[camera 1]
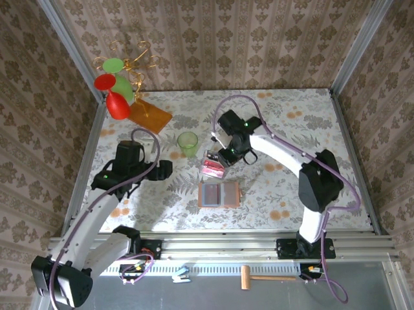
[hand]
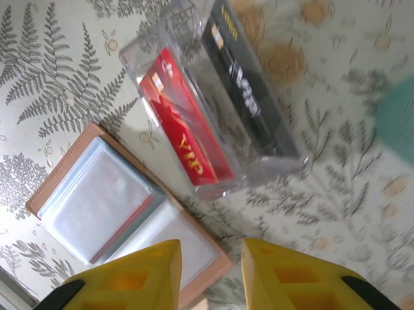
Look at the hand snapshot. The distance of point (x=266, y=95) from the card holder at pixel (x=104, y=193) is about 5.8 in.
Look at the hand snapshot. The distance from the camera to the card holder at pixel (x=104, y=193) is 7.9 in.
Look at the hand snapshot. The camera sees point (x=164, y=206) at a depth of 7.9 in.
